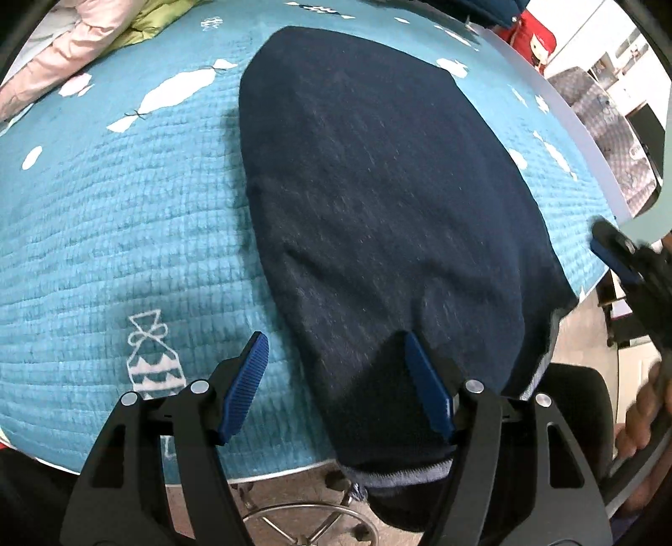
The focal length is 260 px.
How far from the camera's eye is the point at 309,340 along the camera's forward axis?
0.115m

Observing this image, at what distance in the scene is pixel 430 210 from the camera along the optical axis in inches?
5.35

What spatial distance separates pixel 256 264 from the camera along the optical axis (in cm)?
16.1

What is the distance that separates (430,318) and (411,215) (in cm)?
5.5

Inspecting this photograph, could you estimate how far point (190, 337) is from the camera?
5.37 inches

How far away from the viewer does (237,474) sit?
115mm

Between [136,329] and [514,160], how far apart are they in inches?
18.58

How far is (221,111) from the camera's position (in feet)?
0.623

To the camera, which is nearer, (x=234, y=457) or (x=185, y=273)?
(x=234, y=457)

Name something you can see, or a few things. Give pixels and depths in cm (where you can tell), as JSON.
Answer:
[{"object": "dark navy garment", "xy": [378, 189], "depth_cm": 13.3}, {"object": "teal quilted table cover", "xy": [105, 251]}]

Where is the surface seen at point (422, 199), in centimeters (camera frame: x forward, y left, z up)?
(13.6, -4.8, 4.1)

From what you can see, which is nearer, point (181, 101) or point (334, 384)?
point (334, 384)

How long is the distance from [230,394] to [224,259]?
10.7cm

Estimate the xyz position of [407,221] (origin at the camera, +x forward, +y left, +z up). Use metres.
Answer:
(0.131, -0.037, 0.026)

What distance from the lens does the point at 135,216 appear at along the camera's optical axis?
0.479 feet

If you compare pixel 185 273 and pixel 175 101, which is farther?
pixel 175 101

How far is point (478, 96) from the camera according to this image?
0.342 m

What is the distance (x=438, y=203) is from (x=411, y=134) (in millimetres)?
53
